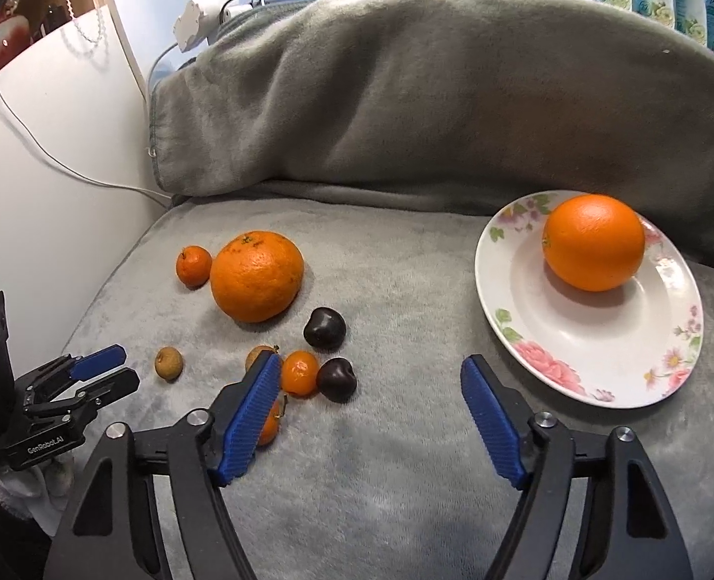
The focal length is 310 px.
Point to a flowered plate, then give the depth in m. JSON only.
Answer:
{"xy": [564, 362], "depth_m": 0.138}

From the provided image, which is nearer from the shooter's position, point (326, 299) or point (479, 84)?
point (479, 84)

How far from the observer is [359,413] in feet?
0.552

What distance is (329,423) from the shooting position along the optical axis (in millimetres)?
168

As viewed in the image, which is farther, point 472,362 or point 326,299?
point 326,299

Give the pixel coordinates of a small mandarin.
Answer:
(269, 429)

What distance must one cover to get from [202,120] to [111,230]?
22.2cm

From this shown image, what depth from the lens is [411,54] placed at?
16.8 cm

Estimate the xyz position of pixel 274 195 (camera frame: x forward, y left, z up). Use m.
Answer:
(0.345, 0.100, 0.113)

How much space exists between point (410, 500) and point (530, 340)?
109mm

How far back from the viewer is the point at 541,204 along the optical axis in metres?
0.202

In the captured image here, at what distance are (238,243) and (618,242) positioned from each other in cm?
25.4

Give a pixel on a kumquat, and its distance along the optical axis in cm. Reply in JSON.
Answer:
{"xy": [299, 373], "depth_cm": 17.6}

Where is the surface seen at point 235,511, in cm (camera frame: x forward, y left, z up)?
(13.6, 7.4, -13.4)

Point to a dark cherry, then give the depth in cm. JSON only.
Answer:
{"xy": [336, 379], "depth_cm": 16.8}

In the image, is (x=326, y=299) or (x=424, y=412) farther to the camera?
(x=326, y=299)

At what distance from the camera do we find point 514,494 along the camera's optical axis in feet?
0.378

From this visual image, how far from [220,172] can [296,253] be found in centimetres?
19.8

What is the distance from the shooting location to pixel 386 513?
0.414 ft

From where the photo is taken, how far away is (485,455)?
134 mm

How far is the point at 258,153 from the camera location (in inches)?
11.00
